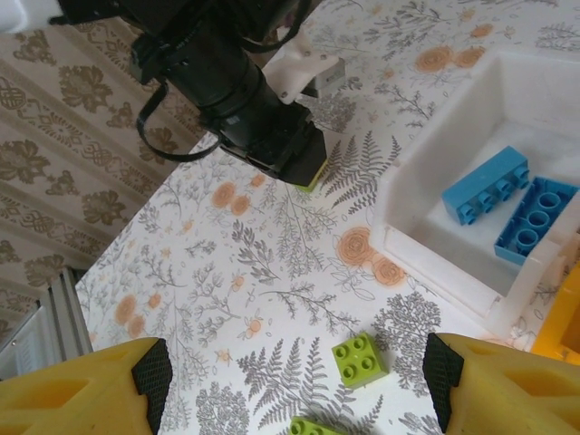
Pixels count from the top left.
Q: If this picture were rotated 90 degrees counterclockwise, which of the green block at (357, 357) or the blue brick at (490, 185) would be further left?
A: the blue brick
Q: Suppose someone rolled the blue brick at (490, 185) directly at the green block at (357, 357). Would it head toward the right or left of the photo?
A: left
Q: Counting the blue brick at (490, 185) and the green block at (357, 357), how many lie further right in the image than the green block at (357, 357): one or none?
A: one
